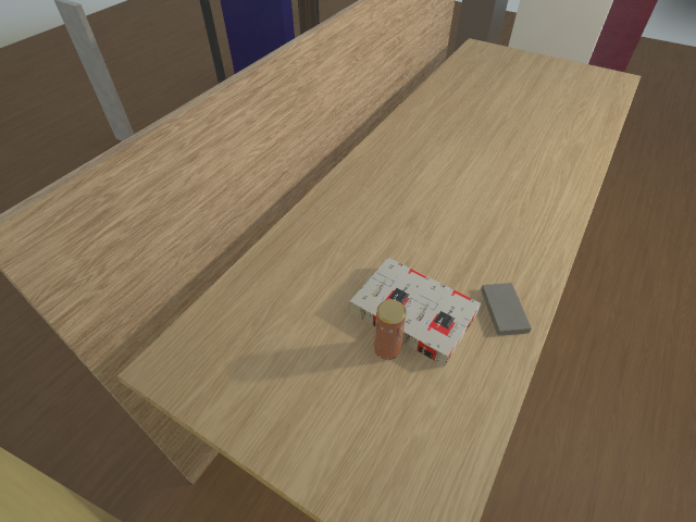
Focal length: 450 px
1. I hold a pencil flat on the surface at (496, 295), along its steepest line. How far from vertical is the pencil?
90°
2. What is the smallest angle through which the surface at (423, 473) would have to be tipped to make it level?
0°
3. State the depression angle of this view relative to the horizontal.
48°
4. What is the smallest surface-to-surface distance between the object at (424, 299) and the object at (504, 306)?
0.026 m
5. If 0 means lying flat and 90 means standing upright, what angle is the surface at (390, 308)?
0°
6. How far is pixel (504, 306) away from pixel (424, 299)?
0.171 m
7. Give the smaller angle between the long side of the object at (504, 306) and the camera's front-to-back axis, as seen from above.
5°
